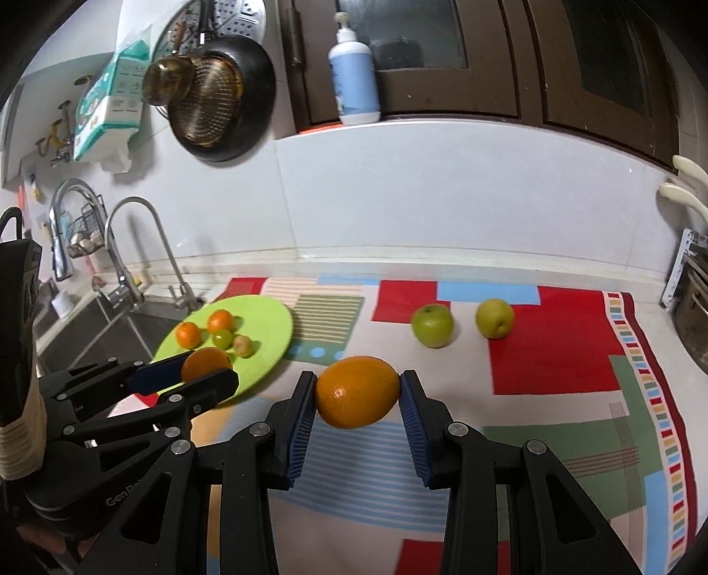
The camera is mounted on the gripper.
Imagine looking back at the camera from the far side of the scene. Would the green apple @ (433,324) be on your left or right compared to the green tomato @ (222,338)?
left
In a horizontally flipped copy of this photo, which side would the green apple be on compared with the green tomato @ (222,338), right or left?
left
